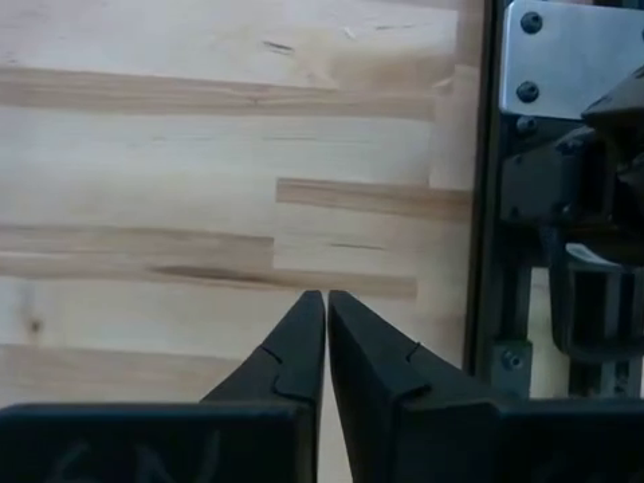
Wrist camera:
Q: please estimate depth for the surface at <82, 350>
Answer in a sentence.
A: Its depth is about 20.0 centimeters.
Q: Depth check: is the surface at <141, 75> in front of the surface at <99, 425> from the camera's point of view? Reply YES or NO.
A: NO
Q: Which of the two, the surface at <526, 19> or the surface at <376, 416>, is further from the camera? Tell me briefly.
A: the surface at <526, 19>
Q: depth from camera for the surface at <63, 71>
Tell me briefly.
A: Maybe 19.6 centimeters.
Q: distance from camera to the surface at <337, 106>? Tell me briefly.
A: Estimated at 21.2 centimeters.
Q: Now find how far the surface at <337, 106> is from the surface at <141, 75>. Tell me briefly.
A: About 9.5 centimeters apart.
